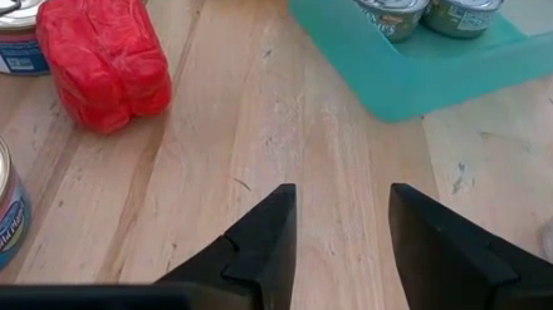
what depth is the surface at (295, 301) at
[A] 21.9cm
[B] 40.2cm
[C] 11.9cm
A
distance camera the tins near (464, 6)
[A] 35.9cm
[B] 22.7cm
A
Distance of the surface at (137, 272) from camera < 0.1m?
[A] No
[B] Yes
A
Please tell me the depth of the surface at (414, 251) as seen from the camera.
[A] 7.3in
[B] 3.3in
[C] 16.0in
B
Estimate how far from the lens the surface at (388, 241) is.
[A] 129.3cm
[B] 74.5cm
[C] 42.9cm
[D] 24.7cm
D
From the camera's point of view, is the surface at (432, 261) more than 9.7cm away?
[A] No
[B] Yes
A
